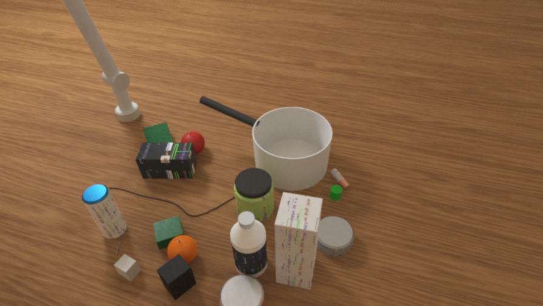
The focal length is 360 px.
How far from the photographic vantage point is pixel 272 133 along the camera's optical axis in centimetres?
101.1

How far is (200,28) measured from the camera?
1600mm

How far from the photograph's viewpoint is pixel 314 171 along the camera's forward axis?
34.73 inches

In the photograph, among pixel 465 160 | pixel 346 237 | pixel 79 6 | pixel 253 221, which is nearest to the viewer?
pixel 253 221

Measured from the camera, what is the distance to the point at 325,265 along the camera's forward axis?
76.0 centimetres

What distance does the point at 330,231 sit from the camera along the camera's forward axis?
0.778 meters

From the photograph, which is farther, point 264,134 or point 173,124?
point 173,124

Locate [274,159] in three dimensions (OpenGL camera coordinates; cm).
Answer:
(0.6, -1.6, -84.6)

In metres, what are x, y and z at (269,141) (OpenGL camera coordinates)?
(-0.006, 0.032, -1.023)

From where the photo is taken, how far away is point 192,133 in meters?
0.986

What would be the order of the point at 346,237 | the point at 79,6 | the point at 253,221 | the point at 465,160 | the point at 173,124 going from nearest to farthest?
the point at 253,221 → the point at 346,237 → the point at 79,6 → the point at 465,160 → the point at 173,124

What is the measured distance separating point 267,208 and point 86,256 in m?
0.409

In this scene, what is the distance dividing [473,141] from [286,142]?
0.534 meters

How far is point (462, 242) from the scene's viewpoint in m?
0.792

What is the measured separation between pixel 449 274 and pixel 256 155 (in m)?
0.498

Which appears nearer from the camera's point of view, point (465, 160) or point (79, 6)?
point (79, 6)

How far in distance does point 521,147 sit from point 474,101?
0.227m

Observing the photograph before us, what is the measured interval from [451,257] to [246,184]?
465 millimetres

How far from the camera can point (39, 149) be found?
41.02 inches

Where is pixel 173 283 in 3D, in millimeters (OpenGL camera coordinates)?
(-184, -243, -674)

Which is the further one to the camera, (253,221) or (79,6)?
(79,6)

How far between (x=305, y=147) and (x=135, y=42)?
0.949 metres

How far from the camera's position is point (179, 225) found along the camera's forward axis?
0.803 meters
